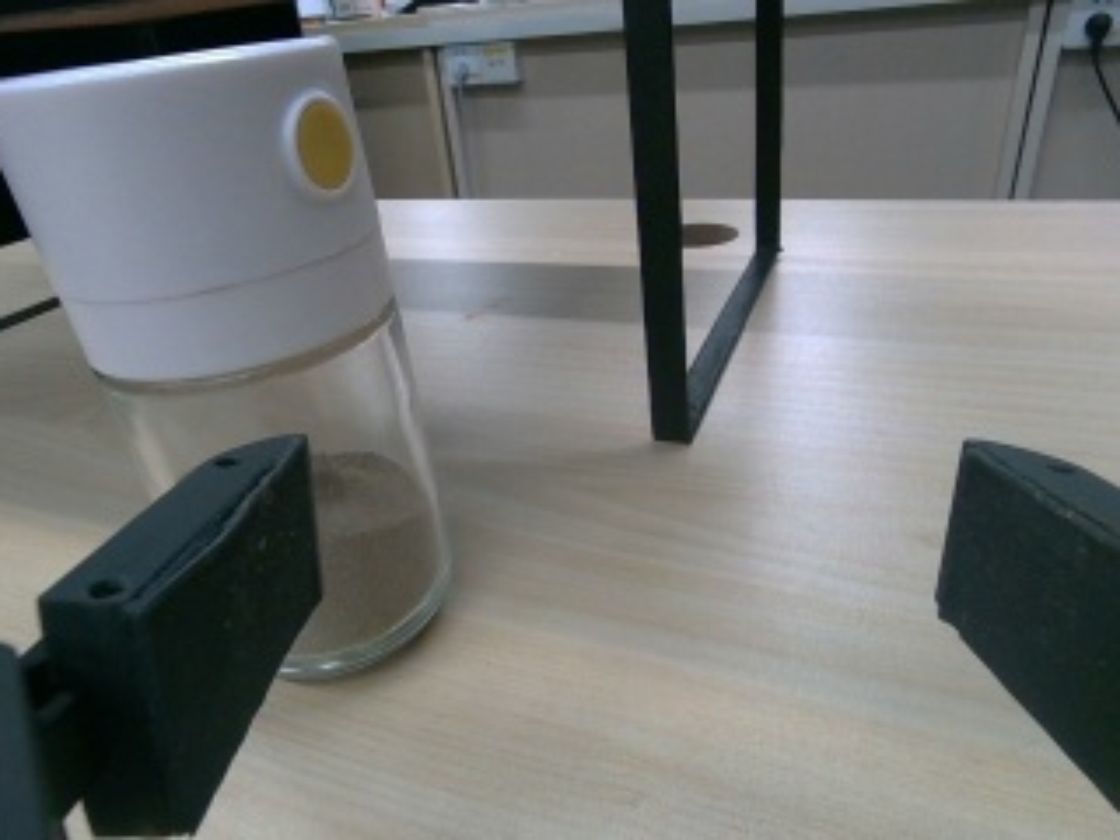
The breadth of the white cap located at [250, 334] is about 2.8 inches.
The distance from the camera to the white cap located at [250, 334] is 6.7 inches.
